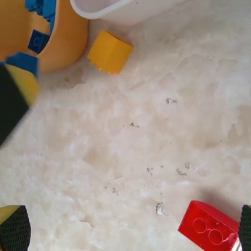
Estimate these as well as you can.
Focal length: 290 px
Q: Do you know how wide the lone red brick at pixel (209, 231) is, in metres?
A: I'd say 0.035 metres.
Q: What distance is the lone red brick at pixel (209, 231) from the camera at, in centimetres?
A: About 24.4 centimetres.
